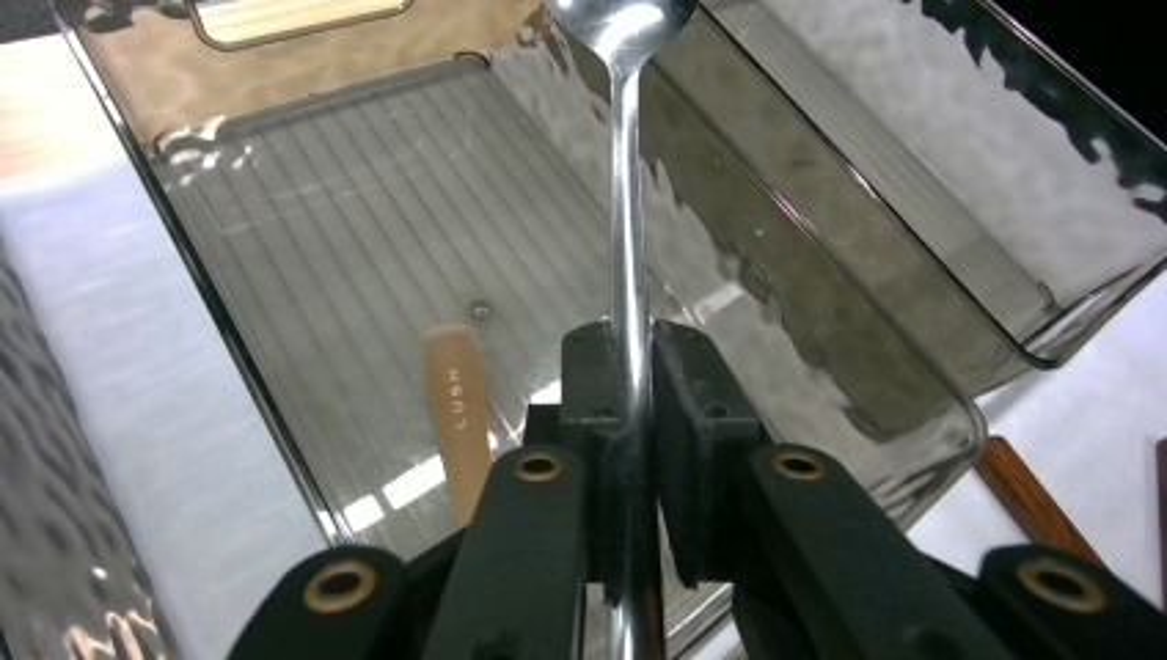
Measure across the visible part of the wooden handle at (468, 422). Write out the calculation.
Physical span ≈ 1.8 cm
Endpoints: (435, 428), (489, 419)
Apparent span = √((489 − 435)² + (428 − 419)²) = 55 px
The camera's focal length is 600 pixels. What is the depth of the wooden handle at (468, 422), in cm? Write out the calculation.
Distance = focal length × physical span / apparent span = 600 × 1.8 / 55 = 19.6 cm
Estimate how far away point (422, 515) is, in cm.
18.8
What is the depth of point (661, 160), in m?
0.221
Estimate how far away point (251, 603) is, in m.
0.170
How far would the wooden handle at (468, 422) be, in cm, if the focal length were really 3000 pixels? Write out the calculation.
Distance = focal length × physical span / apparent span = 3000 × 1.8 / 55 = 98.2 cm
